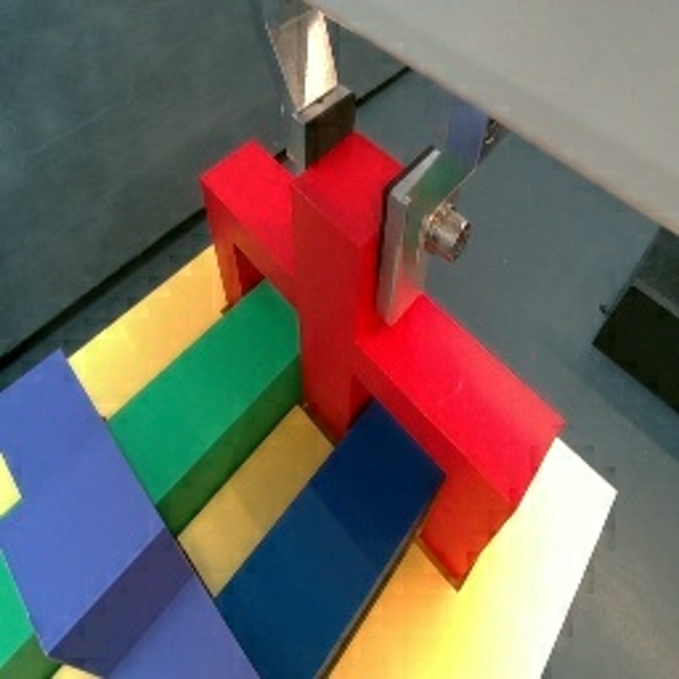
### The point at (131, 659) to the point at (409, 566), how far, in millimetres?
105 millimetres

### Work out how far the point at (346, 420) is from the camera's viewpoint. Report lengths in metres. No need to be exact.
0.18 metres

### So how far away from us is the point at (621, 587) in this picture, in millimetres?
223 millimetres

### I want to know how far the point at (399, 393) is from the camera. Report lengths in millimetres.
134 millimetres

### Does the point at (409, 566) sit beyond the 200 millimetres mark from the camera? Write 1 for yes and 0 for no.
0

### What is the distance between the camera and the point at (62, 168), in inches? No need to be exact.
11 inches

